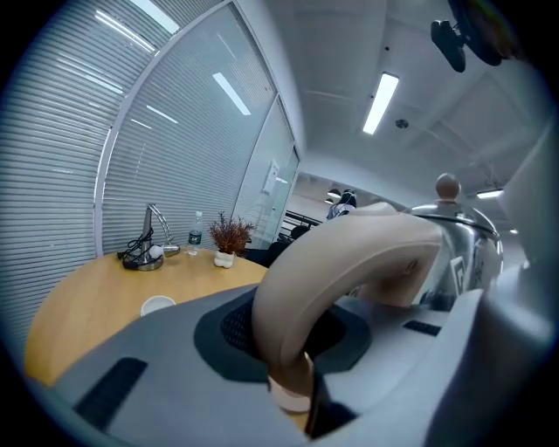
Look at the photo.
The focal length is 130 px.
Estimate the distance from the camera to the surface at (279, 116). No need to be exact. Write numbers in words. One hundred forty-two centimetres.
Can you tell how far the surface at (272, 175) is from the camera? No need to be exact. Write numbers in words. One hundred eighty-eight centimetres.
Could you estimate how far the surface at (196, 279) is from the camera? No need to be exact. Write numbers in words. Forty-five centimetres.
